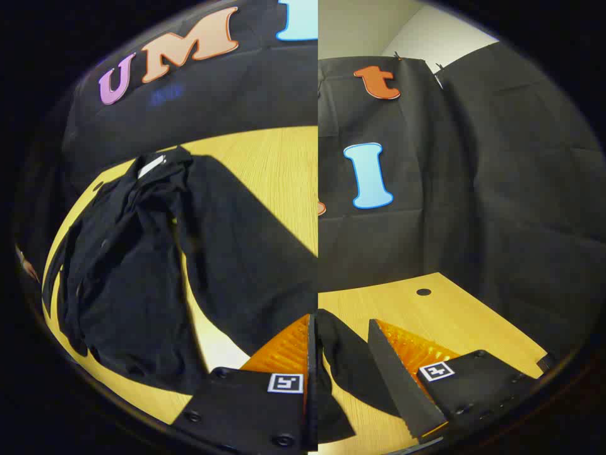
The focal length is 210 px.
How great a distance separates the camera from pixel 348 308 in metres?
0.625

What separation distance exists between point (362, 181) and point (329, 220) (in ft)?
0.739

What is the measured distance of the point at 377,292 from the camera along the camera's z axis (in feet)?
2.266

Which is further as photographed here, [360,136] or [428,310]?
[360,136]

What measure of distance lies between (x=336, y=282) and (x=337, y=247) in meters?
0.172

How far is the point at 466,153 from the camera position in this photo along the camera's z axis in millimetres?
687

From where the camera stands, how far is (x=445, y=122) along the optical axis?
2.253 ft

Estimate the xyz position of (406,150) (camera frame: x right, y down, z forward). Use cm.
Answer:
(42.9, -38.4, 75.5)

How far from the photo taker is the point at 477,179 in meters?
0.683

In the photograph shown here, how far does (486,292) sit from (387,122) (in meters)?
1.029

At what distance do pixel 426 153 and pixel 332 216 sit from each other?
20.83 inches

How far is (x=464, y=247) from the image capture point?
0.733 metres

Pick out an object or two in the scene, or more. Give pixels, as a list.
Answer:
- garment (127, 265)
- sleeve (242, 253)

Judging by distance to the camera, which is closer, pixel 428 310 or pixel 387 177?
pixel 428 310

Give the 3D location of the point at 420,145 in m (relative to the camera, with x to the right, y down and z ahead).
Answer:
(0.497, -0.424, 0.738)

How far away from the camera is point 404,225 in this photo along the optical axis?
0.778 meters

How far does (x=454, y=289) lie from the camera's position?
1.790ft
